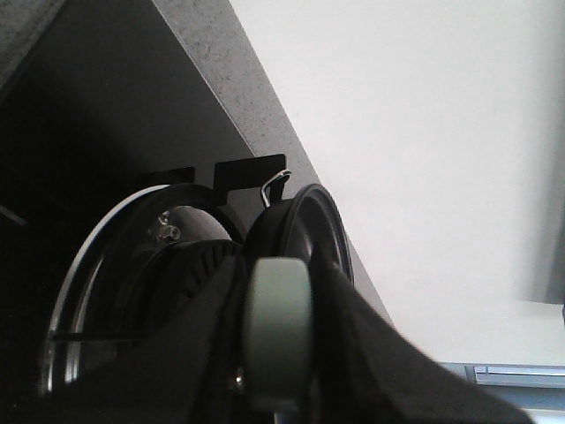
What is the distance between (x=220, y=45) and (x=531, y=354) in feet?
3.32

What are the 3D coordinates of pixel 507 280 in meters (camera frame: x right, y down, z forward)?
(0.367, 0.144, 0.716)

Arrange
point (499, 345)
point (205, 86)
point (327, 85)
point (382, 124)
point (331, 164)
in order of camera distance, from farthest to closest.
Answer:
point (499, 345) > point (331, 164) > point (382, 124) > point (327, 85) > point (205, 86)

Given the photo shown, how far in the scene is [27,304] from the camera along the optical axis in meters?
0.17

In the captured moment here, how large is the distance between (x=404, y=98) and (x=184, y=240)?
278 mm

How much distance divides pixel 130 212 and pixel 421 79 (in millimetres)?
301

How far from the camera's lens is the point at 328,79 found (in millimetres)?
420

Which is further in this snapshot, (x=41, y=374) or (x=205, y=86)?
(x=205, y=86)

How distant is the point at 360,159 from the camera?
0.51 meters

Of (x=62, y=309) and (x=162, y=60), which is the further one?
(x=162, y=60)

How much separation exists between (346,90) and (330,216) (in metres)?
0.20

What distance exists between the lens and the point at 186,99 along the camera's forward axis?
0.946 ft

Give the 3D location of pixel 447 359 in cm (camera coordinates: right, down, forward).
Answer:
(42.2, 42.8, 112.3)

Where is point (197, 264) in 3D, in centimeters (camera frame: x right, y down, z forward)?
(-4.4, 3.7, 22.0)

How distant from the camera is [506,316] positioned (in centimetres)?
83.6

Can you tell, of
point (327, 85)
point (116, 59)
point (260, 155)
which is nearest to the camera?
point (116, 59)

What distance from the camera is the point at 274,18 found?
1.232 ft

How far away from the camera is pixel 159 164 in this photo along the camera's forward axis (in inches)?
10.12

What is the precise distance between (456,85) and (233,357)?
381 millimetres

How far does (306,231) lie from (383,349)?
0.571 feet

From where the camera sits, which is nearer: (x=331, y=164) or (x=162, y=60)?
(x=162, y=60)

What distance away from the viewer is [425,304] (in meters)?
0.85

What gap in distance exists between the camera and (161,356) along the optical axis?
0.07m
